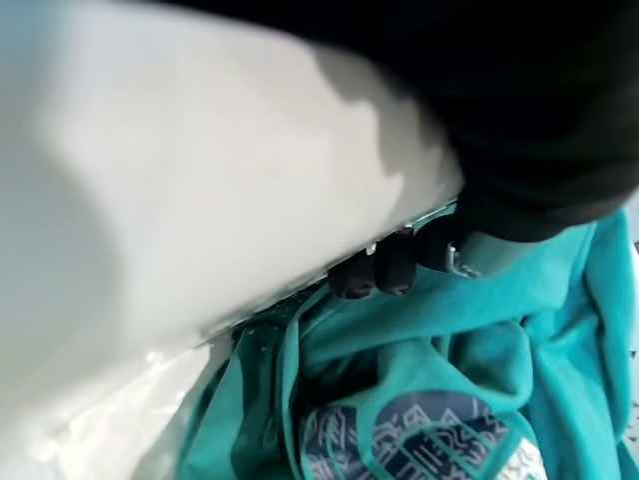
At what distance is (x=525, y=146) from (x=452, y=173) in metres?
0.022

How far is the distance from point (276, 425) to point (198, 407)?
0.135 ft

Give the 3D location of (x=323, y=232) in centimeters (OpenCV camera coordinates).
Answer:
(-0.1, -0.6, 6.7)

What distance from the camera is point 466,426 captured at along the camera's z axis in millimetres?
101

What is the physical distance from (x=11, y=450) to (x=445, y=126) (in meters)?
0.156

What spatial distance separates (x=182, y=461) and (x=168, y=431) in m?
0.014

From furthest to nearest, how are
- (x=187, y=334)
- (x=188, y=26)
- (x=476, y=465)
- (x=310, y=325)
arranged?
(x=310, y=325) > (x=476, y=465) > (x=187, y=334) > (x=188, y=26)

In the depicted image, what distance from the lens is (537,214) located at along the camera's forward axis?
0.064 metres

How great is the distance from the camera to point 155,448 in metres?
0.133

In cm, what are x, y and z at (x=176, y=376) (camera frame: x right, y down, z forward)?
(-6.6, 5.1, 13.6)

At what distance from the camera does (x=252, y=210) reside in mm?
53

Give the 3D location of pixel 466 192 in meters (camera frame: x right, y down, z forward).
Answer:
(0.033, -0.016, 0.074)

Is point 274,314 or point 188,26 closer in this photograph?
point 188,26

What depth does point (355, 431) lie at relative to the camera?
4.17 inches

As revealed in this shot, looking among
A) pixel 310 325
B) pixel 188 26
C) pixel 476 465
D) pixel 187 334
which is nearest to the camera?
pixel 188 26

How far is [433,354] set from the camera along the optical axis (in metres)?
0.109

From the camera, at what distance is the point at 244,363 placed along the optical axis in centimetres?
13.5

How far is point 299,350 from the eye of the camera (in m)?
0.129

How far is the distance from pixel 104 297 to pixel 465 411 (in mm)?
106

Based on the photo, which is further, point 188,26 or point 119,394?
point 119,394

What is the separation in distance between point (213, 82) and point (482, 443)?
0.120m

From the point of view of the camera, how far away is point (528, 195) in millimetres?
60

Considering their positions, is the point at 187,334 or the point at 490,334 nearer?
the point at 187,334
